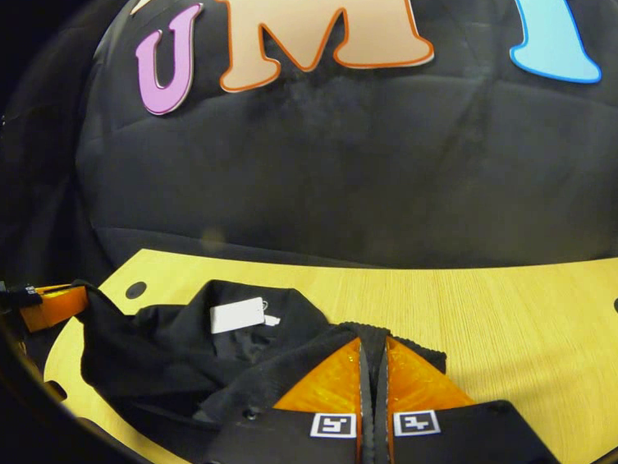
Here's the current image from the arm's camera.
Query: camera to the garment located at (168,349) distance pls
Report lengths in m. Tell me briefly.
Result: Estimated at 0.280 meters.
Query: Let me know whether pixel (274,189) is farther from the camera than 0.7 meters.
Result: no
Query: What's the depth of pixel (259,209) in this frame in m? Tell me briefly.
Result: Around 0.507 meters.
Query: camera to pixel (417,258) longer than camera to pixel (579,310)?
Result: yes
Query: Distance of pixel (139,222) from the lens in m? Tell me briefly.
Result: Roughly 0.687 meters from the viewpoint.
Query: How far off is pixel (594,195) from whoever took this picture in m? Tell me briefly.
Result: Estimated at 0.246 meters.
